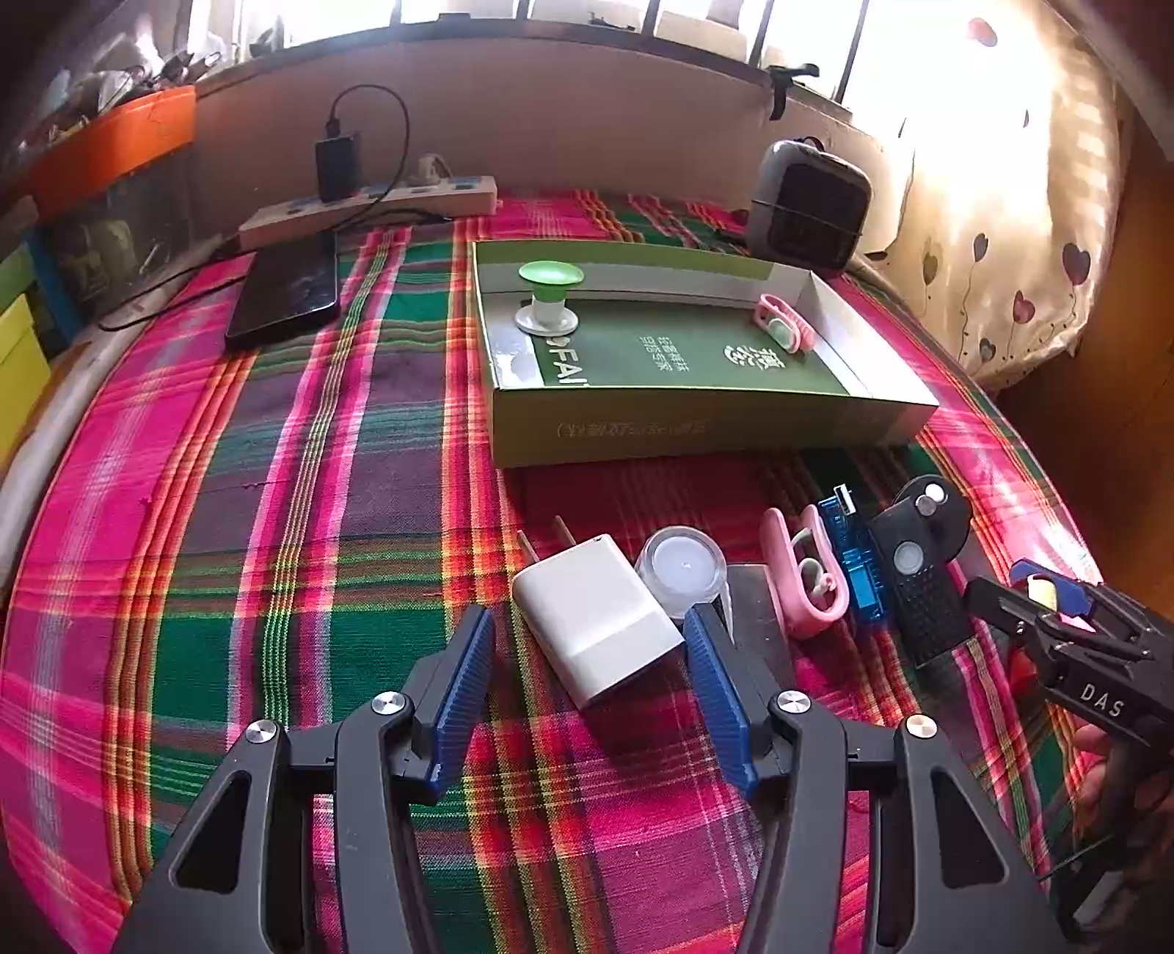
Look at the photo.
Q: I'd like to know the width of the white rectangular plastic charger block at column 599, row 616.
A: About 1.3 inches.
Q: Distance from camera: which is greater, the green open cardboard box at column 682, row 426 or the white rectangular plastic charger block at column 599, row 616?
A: The green open cardboard box.
